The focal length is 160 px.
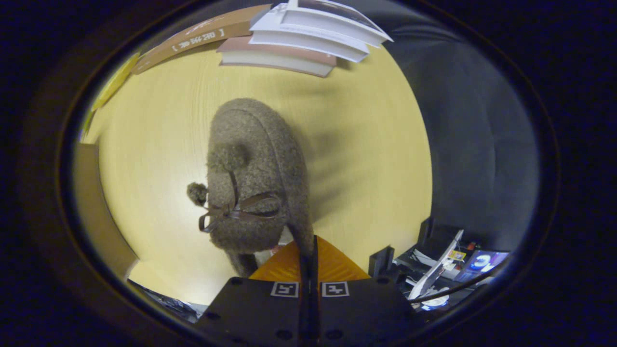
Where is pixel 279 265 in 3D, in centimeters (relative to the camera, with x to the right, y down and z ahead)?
(-2.3, 6.8, 9.2)

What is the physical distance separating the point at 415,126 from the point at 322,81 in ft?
0.69

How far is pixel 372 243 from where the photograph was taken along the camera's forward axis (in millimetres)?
245

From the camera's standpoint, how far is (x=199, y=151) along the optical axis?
0.14 metres

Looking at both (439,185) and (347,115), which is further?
(439,185)

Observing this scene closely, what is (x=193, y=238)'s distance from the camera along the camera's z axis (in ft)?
0.48

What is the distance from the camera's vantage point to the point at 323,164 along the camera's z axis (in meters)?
0.20

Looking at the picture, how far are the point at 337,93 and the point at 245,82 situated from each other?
128mm

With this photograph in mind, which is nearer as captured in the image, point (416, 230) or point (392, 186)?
point (392, 186)

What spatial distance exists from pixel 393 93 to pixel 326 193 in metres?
0.25

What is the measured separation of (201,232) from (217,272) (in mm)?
77

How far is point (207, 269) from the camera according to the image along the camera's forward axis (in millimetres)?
150

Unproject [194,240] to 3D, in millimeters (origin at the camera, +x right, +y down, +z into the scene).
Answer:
(-153, 90, 146)

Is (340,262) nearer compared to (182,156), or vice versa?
(340,262)

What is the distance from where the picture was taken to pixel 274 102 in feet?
0.55

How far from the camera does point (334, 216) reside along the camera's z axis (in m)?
0.21

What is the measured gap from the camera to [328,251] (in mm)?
112

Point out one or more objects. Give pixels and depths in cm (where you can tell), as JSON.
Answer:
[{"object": "brown cardboard wall", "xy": [94, 212]}, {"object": "brown fuzzy shoe", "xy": [256, 168]}, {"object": "yellow tabletop", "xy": [366, 159], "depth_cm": 21.6}, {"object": "lit screen", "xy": [485, 261]}]
